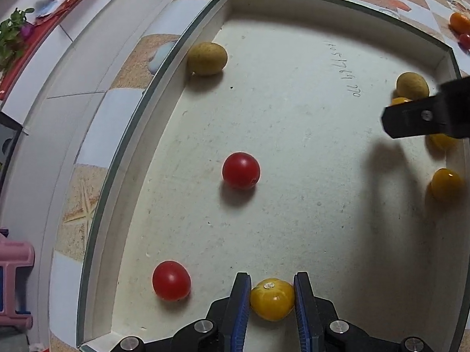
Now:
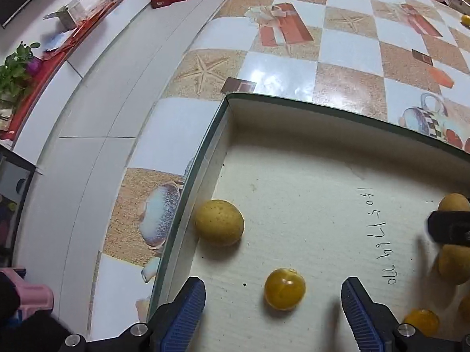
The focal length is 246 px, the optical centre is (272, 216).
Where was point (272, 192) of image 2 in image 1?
[258, 39]
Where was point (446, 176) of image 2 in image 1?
[398, 48]
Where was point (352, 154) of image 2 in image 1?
[319, 25]
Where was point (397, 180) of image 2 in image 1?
[355, 42]
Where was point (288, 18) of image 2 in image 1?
out of view
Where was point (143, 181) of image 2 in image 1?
[155, 41]
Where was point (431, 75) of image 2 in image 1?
[390, 2]
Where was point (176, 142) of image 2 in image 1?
[185, 19]
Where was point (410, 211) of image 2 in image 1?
[367, 59]
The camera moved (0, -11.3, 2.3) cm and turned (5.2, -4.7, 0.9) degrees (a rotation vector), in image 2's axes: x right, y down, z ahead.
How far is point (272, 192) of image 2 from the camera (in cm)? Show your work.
Same point in image 1: (258, 39)
Lens distortion: too large to triangulate
Estimated depth ≈ 15.1 cm
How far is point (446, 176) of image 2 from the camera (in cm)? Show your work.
Same point in image 1: (398, 48)
Lens distortion: too large to triangulate
Estimated depth ≈ 14.7 cm
